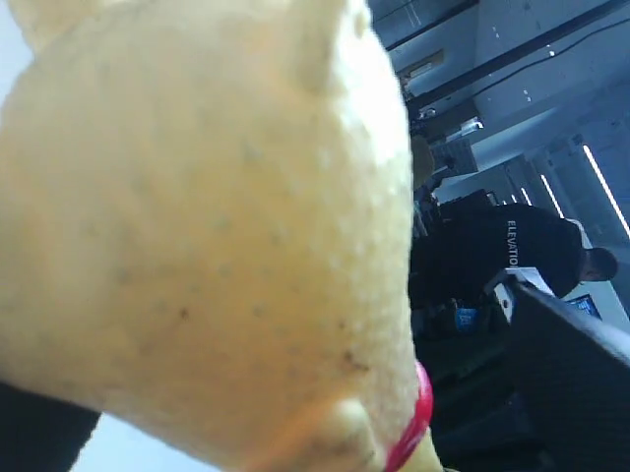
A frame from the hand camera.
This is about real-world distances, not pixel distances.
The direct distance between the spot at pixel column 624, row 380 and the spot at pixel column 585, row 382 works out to 12 mm.
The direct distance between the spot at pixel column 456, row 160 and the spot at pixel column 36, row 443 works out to 3865 mm.
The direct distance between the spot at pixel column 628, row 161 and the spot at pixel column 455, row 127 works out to 1487 mm.
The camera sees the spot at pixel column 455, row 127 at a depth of 3745 mm.
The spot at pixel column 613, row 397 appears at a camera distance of 85 mm.
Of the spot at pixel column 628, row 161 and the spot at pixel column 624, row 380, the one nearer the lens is the spot at pixel column 624, row 380.
